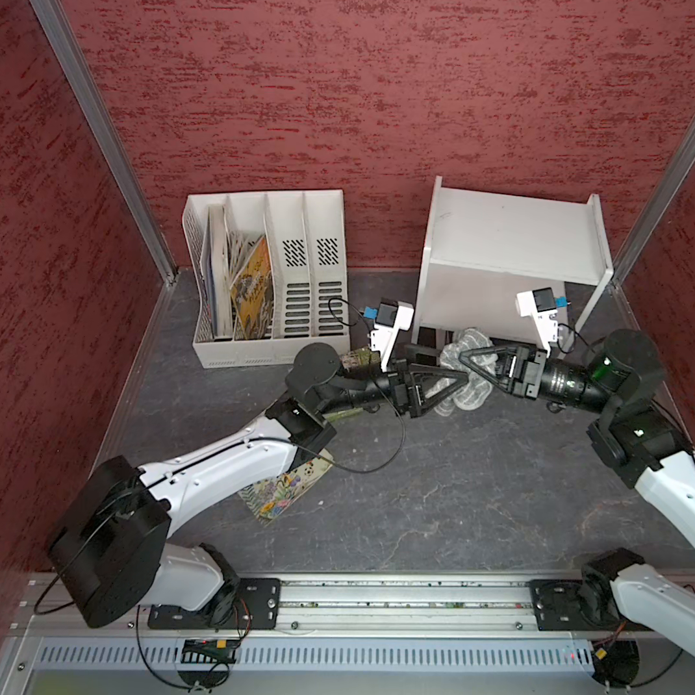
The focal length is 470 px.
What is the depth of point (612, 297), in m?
1.22
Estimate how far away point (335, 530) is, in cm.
83.0
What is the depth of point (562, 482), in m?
0.89
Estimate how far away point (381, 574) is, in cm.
79.5
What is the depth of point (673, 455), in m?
0.52
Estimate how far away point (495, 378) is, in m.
0.62
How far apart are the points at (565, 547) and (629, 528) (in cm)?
12.7
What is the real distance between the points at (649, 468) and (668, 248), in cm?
75.3
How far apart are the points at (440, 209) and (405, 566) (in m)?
0.62
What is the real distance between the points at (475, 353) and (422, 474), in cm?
37.3
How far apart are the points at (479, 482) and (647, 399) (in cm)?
41.9
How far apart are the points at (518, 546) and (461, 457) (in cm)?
17.8
